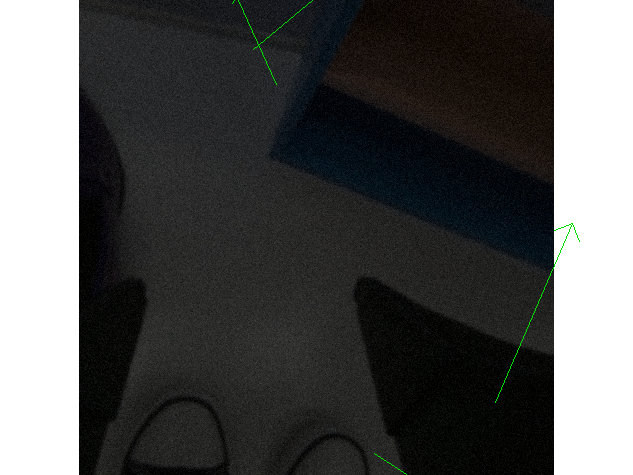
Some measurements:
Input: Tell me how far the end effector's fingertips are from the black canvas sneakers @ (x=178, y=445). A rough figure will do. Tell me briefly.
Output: Looks like 20 cm.
